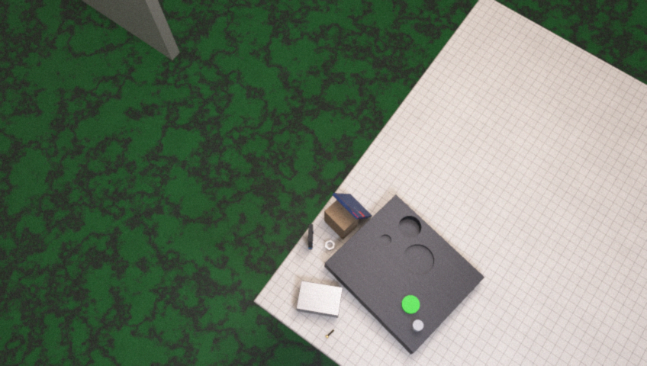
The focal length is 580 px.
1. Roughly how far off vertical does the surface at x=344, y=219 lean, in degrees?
90
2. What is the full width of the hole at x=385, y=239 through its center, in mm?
20
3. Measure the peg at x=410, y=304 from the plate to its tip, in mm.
8
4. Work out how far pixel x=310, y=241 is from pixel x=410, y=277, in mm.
182
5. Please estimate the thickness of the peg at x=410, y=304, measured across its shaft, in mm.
29
